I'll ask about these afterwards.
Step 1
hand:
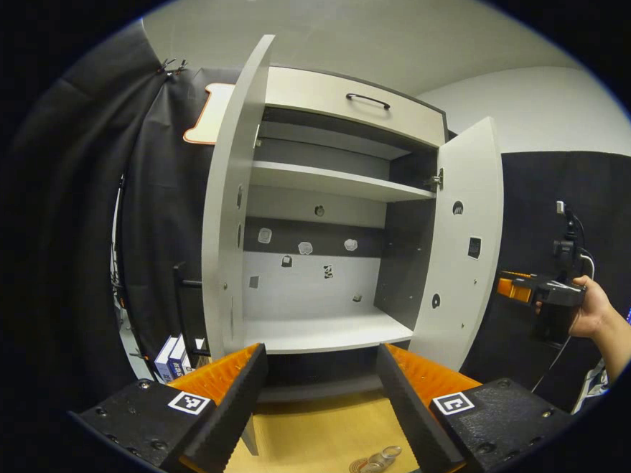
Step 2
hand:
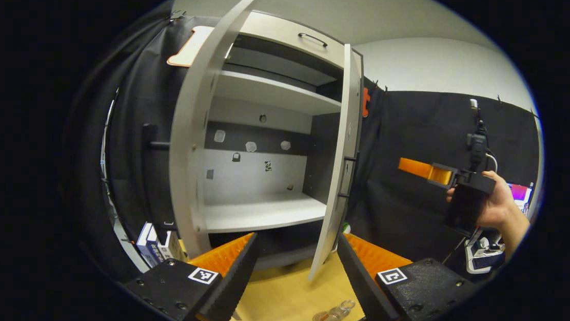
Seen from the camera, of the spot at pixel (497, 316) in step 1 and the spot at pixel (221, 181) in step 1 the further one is the spot at pixel (497, 316) in step 1.
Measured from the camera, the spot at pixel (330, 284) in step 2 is four hundred fifty-six millimetres away.
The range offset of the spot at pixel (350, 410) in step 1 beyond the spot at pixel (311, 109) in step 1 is ninety-two millimetres.
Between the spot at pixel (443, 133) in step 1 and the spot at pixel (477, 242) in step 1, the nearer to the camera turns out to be the spot at pixel (477, 242) in step 1.
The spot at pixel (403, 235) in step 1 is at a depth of six hundred seventy-two millimetres.
